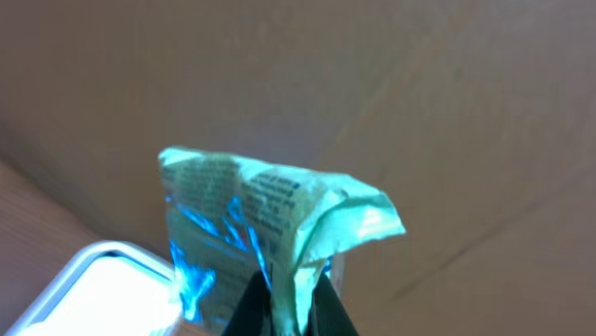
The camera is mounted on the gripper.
Measured in 3D, the distance from point (293, 250) to point (24, 116) is 413 mm.
Measured in 3D, the distance from point (8, 215) to point (490, 315) is 455 mm.
Measured in 3D, the distance from point (319, 155) to point (485, 247) is 150 mm.
